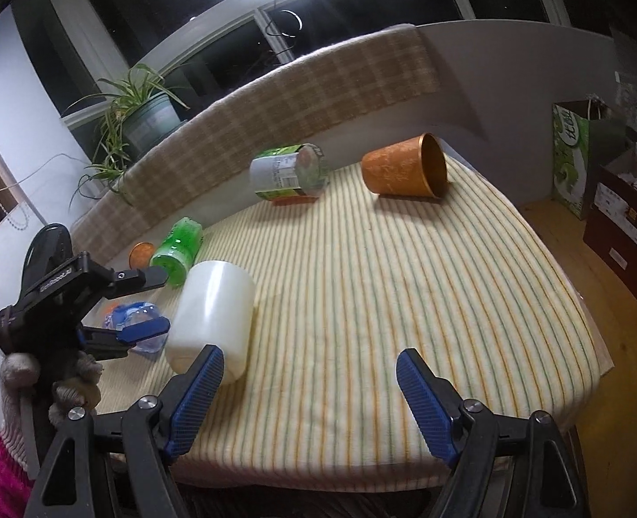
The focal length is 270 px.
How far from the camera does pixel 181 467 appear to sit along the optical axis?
0.582ft

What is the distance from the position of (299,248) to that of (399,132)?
28.0 cm

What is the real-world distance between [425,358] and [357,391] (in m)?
0.051

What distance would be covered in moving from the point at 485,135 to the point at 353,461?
0.550m

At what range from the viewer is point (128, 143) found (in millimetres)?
486

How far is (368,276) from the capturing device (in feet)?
0.787

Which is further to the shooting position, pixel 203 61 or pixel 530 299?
pixel 203 61

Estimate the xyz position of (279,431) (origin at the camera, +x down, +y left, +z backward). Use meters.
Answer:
(0.124, 0.027, -0.165)

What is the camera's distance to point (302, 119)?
39.8 cm

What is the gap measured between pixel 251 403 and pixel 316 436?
0.064m

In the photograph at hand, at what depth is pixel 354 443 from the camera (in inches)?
5.57

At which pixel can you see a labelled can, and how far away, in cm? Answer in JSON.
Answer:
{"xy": [288, 172], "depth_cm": 34.6}

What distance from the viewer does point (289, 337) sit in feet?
0.746

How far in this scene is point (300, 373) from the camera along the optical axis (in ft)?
0.646

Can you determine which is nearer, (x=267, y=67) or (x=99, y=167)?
(x=99, y=167)

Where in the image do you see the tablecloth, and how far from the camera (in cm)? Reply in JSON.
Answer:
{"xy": [371, 277], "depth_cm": 23.7}

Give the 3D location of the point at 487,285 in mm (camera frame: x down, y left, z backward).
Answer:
(18, -130, -179)

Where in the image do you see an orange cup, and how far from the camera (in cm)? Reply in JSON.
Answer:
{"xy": [407, 172], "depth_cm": 25.4}

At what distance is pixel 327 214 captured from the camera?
0.344 metres

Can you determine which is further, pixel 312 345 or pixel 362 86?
pixel 362 86
